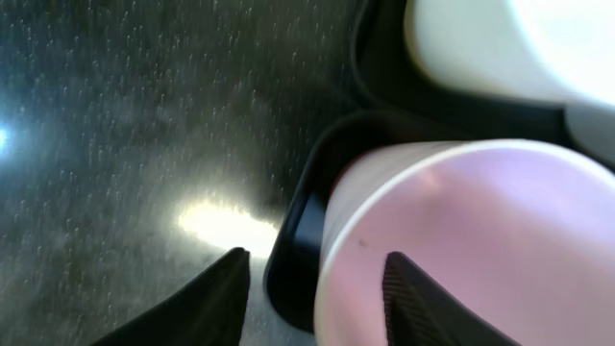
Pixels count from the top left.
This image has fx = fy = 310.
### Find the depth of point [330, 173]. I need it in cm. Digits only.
14.7

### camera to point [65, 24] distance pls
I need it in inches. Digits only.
5.4

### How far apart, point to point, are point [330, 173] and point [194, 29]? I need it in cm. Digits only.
8.9

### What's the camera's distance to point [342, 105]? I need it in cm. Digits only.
14.5

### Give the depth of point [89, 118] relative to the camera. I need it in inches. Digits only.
5.7

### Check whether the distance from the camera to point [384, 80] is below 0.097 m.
No.

